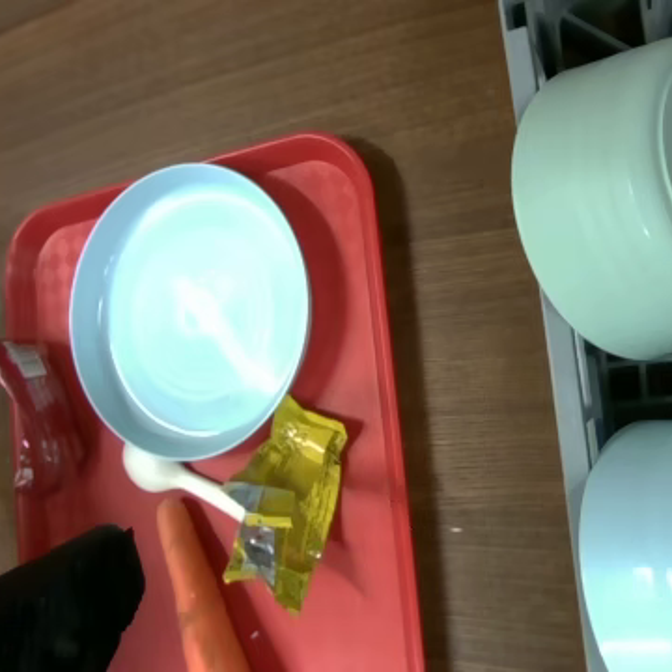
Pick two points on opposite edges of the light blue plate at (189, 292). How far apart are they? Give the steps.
Physical size ≈ 18.5 cm
Edges: (190, 165), (190, 460)
Apparent size = 460 - 165 = 295 px
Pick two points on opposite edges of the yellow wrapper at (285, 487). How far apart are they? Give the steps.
Physical size ≈ 9.6 cm
Edges: (249, 579), (315, 413)
Apparent size = √((315 - 249)² + (579 - 413)²) = 179 px
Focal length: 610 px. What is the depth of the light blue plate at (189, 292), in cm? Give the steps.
Depth = focal length × physical size / apparent size = 610 × 18.5 / 295 = 38.3 cm
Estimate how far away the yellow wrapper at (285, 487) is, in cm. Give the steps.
Depth = focal length × physical size / apparent size = 610 × 9.6 / 179 = 32.7 cm
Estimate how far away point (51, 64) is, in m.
0.453
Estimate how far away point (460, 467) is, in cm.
33.1
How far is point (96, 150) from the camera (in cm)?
43.3
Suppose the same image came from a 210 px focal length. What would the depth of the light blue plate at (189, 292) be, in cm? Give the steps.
Depth = focal length × physical size / apparent size = 210 × 18.5 / 295 = 13.2 cm
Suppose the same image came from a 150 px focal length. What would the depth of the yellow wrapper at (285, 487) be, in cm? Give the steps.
Depth = focal length × physical size / apparent size = 150 × 9.6 / 179 = 8.0 cm
